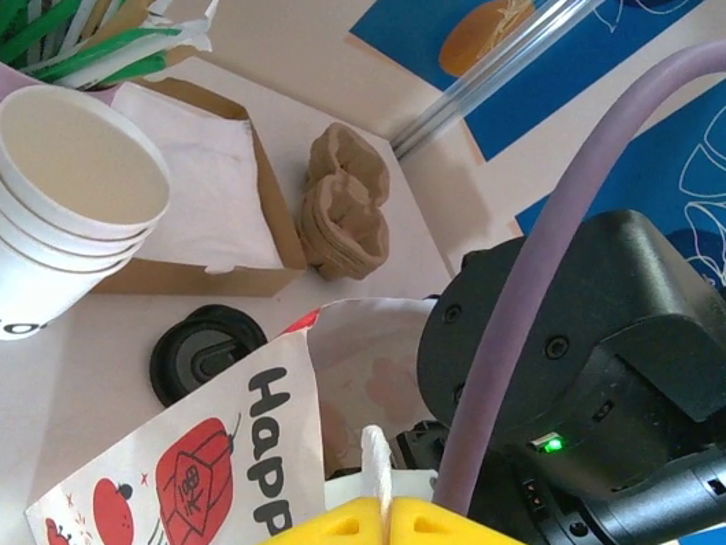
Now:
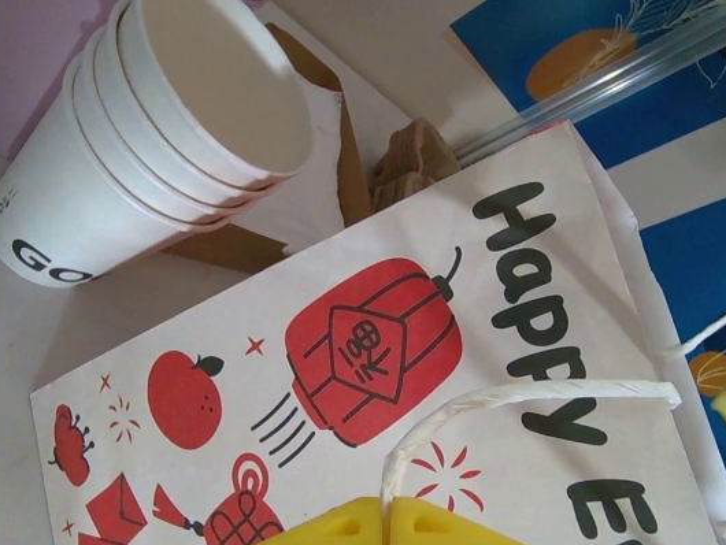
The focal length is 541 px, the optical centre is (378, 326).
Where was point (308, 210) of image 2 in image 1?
[233, 230]
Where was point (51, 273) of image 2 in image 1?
[5, 329]
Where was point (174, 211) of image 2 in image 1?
[76, 266]
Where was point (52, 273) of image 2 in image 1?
[6, 329]
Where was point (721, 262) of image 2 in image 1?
[649, 193]
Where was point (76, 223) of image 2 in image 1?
[7, 290]
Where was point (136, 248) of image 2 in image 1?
[61, 298]
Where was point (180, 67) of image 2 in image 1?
[40, 167]
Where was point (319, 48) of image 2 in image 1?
[233, 79]
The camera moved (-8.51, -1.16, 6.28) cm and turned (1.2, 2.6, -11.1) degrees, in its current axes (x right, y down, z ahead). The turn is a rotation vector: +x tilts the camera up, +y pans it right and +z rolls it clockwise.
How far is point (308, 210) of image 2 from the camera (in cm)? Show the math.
In image 1: (233, 230)
Lens distortion: small
With the camera's turn undone = (233, 230) rotated by (-1.2, -2.6, 11.1) degrees = (228, 212)
Disparity in x = 228 − 308 = -80 px
Pixels from centre = 228 − 378 = -150 px
Depth = (focal length × move right − pixels from centre × move ahead) ÷ disparity = (541 × (-8.51) − (-150) × 6.28) ÷ (-80) = (-4603.91 − (-942)) ÷ (-80) = -3661.91 ÷ (-80) = 45.8 cm
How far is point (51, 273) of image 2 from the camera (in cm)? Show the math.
In image 1: (5, 329)
Lens distortion: small
With the camera's turn undone = (5, 329) rotated by (-1.2, -2.6, 11.1) degrees = (-26, 264)
Disparity in x = -26 − 51 = -77 px
Pixels from centre = -26 − 378 = -404 px
Depth = (focal length × move right − pixels from centre × move ahead) ÷ disparity = (541 × (-8.51) − (-404) × 6.28) ÷ (-77) = (-4603.91 − (-2537.12)) ÷ (-77) = -2066.79 ÷ (-77) = 26.8 cm
